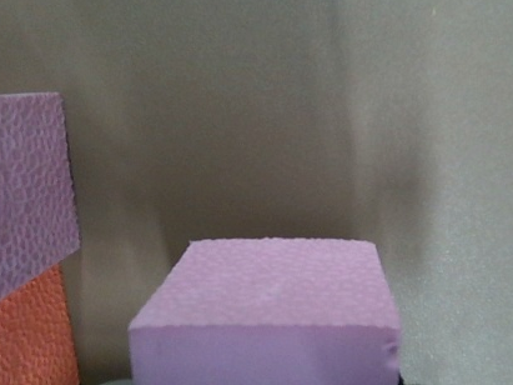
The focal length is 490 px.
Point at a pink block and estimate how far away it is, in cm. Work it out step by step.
Pixel: (265, 341)
Edge pixels: (131, 361), (397, 361)
Size in pixels = 397 - 131 = 266 px
True size ~ 5.9 cm
Depth = focal length * true size / size in pixels = 490 * 5.9 / 266 = 10.9 cm
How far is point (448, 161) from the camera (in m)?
0.168
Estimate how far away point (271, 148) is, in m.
0.172
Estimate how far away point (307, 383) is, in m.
0.108
